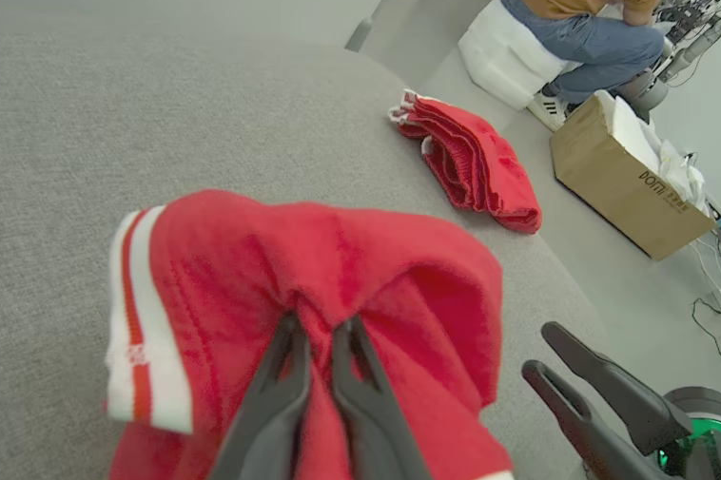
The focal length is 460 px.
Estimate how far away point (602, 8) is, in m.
1.64
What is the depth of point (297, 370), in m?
0.08
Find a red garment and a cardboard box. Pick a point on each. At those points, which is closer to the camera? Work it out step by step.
Red garment: pixel (223, 259), depth ≈ 10.0 cm
Cardboard box: pixel (603, 174), depth ≈ 170.8 cm
Comparison: 10.0 < 170.8
Closer to the camera: red garment
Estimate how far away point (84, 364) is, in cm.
18.5
